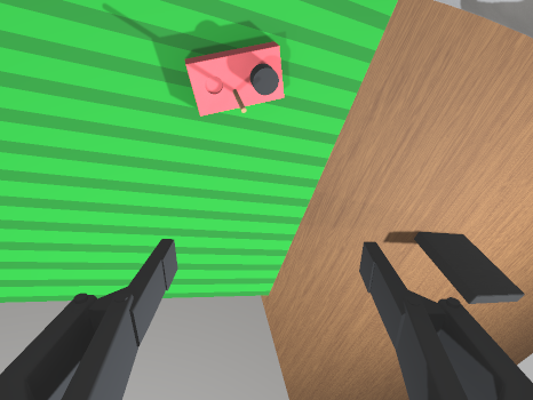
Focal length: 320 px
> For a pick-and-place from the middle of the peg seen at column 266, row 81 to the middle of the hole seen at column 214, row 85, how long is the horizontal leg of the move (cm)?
6.0 cm.
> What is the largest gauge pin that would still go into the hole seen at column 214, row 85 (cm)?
2.2 cm.
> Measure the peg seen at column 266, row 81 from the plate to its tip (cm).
1.9 cm.
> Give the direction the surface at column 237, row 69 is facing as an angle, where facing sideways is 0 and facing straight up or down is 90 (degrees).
90°.
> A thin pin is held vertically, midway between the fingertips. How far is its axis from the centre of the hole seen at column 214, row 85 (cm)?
0.6 cm.
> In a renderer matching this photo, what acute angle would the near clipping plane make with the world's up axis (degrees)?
50°.
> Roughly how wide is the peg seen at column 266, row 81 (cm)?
3.2 cm.
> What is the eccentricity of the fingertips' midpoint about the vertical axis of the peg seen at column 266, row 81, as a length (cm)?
6.4 cm.
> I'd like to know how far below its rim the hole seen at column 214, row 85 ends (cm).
0.3 cm.
